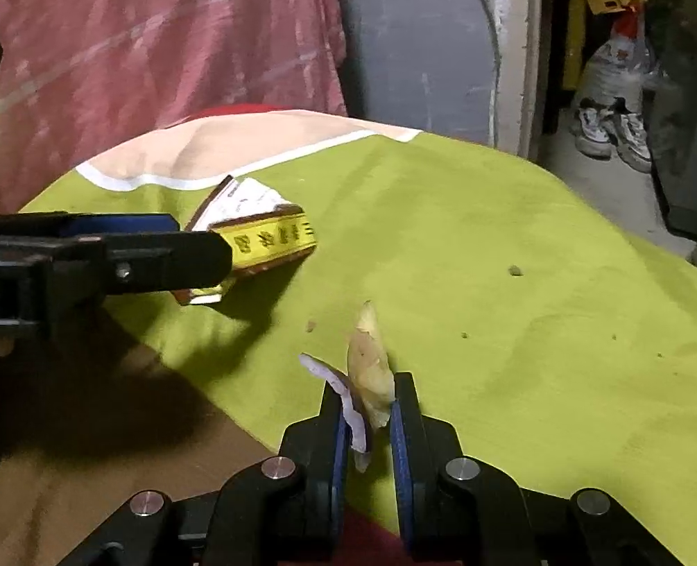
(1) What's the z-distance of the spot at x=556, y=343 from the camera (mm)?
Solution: The camera is 139 millimeters from the spot at x=556, y=343.
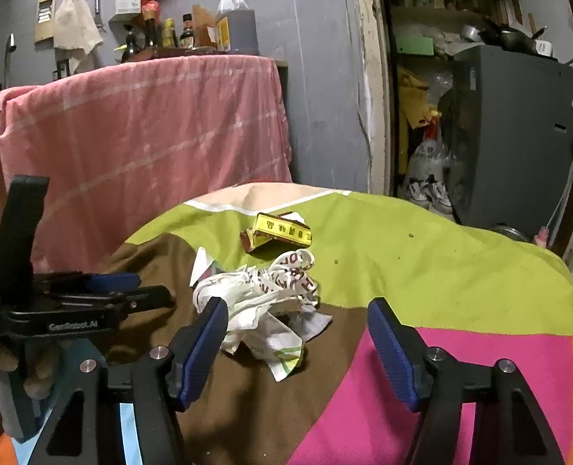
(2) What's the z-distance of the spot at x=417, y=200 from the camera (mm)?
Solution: The camera is 1287 millimeters from the spot at x=417, y=200.
